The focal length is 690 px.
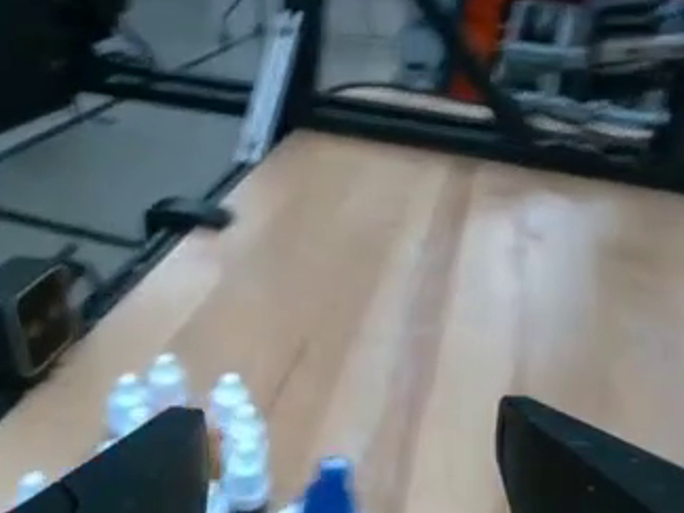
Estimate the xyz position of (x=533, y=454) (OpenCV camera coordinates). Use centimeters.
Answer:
(2.6, 2.7, 9.5)

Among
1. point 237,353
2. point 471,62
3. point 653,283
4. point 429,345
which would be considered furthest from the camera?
point 471,62

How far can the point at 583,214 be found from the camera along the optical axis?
573 mm

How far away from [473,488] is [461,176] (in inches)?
14.67

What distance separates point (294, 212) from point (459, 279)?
0.139 m

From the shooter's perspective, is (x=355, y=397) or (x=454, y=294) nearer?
(x=355, y=397)

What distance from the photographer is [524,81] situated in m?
2.247

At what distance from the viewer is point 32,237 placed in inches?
80.91

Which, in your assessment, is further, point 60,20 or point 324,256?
point 60,20

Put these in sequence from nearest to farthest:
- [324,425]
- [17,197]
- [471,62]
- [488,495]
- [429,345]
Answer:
[488,495]
[324,425]
[429,345]
[471,62]
[17,197]

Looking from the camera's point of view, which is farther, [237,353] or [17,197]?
[17,197]

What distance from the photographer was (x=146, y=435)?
87 millimetres

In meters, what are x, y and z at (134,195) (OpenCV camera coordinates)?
(-0.736, -0.215, 2.394)

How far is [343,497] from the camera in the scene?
14.2cm

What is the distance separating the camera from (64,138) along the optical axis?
283.3 centimetres

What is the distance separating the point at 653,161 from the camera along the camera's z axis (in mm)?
635

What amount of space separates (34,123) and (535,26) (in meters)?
2.001

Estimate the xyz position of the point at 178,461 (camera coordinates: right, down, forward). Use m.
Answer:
(-0.020, 0.025, 0.082)

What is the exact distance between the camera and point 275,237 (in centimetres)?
48.5

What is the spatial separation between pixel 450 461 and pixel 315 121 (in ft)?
1.467

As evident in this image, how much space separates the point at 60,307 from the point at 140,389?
0.090 metres

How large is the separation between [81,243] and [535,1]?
1598 millimetres

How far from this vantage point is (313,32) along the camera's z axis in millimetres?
653
